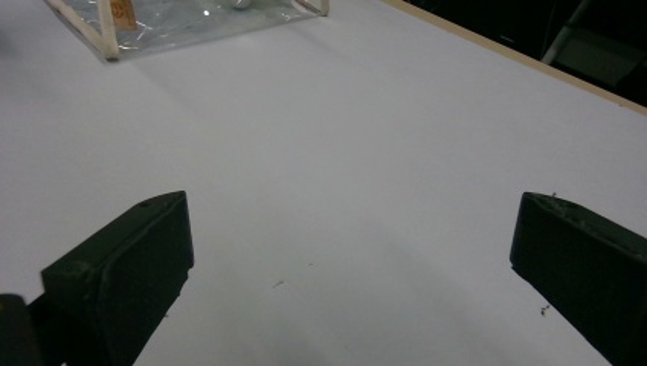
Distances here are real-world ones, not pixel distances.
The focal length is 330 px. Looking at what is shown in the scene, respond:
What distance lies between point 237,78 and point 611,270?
27.3cm

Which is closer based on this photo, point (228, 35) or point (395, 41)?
point (228, 35)

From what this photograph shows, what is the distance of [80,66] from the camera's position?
0.263 meters

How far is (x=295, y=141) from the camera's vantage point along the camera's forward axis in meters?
0.235

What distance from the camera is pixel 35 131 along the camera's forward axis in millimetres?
208

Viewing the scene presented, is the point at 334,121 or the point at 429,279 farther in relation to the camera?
the point at 334,121

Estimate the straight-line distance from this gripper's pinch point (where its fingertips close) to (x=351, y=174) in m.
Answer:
0.108

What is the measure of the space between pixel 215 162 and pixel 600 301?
0.636 feet

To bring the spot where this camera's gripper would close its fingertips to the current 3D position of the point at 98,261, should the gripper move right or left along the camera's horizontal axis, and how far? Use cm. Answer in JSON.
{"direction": "left", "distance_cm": 4.7}

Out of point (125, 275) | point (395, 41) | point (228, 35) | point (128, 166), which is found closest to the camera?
point (125, 275)

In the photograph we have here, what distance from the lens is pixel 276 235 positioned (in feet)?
0.589

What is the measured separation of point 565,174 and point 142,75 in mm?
338

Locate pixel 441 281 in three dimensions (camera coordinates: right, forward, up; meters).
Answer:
(0.062, 0.173, -0.052)

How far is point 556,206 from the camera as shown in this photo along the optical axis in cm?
7.8

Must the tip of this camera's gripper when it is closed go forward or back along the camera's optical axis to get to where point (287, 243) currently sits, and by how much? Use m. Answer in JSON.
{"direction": "forward", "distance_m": 0.065}

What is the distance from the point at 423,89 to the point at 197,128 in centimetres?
20.3

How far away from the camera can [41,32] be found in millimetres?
290

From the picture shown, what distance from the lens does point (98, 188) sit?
185mm

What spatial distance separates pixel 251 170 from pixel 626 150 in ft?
1.030

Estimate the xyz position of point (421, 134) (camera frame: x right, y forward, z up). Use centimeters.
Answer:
(7.7, 25.9, 3.7)

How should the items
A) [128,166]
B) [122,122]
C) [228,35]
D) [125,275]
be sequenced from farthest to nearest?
1. [228,35]
2. [122,122]
3. [128,166]
4. [125,275]

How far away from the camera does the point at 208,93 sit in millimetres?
260

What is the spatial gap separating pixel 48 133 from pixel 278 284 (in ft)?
0.589

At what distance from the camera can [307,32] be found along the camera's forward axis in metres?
0.361

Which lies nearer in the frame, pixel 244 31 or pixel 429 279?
pixel 429 279

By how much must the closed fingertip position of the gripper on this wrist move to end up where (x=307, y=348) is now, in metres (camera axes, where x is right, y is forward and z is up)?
(-0.015, 0.030, -0.065)

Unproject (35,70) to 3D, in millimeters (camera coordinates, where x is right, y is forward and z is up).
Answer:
(-219, 252, 85)
